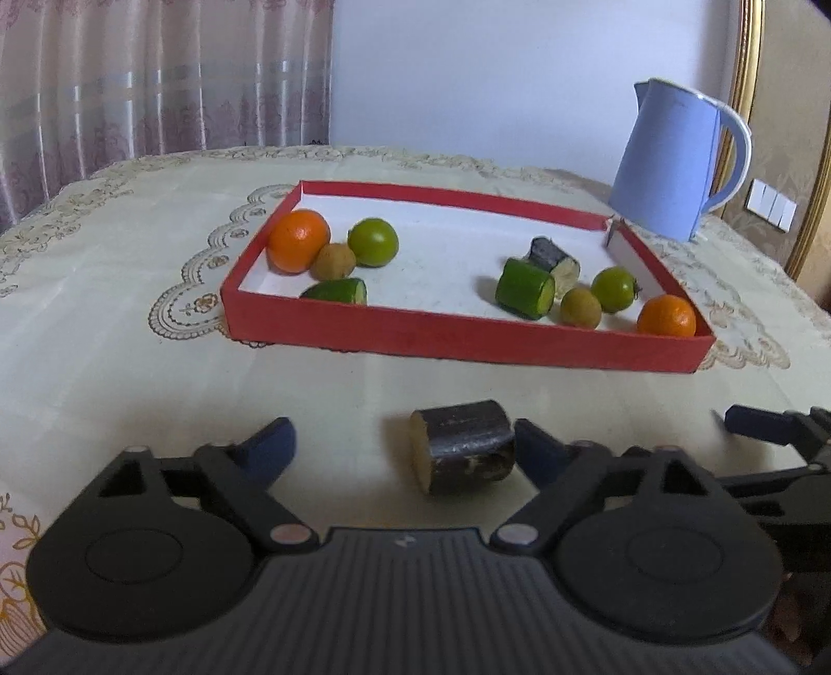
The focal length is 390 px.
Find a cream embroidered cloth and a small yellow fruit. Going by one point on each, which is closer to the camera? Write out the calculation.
Cream embroidered cloth: at (117, 350), depth ≈ 18.8 cm
Small yellow fruit: at (336, 261), depth ≈ 24.5 cm
Depths: 18.8 < 24.5
Closer: cream embroidered cloth
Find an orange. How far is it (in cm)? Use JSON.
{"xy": [301, 233], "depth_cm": 24.1}
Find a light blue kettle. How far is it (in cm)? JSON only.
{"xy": [668, 165], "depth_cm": 42.2}
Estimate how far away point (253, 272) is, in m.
0.23
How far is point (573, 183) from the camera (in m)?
0.59
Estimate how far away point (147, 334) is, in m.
0.20
